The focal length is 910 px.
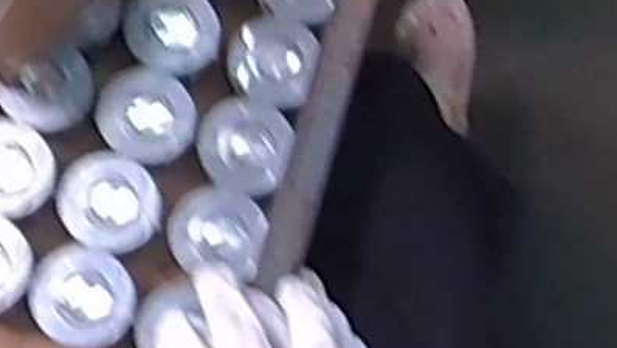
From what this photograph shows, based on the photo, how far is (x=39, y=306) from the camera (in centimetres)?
67.8

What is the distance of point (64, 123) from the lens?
2.377 feet

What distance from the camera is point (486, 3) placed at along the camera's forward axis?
1189 mm

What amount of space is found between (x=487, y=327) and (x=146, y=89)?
0.55 metres

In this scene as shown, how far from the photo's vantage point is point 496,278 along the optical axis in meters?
1.09

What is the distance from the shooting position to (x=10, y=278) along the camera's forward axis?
2.233 feet

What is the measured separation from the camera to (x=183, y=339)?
418mm

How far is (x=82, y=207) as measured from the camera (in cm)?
69.9

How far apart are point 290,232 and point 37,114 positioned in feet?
1.14

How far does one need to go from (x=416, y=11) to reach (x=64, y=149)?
0.47m

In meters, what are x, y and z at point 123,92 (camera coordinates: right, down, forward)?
(-0.149, -0.065, 0.727)

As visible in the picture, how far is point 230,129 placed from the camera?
72.8 cm

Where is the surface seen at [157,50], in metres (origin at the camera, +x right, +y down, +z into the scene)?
(-0.124, -0.101, 0.747)

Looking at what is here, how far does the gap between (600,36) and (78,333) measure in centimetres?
86.4

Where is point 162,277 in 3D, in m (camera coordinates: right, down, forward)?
(-0.120, 0.084, 0.739)

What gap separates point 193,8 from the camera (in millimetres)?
752

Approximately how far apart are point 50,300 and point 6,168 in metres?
0.11
